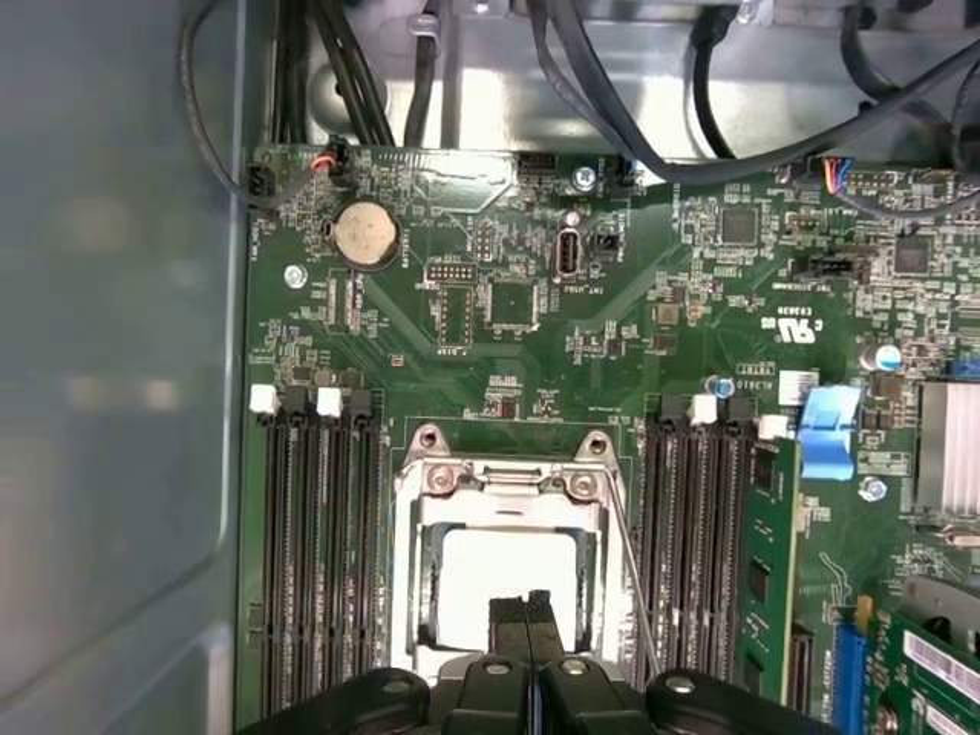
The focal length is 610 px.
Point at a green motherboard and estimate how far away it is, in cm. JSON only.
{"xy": [515, 307], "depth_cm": 20.1}
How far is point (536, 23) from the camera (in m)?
0.144
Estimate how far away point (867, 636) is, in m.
0.190
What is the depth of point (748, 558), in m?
0.192
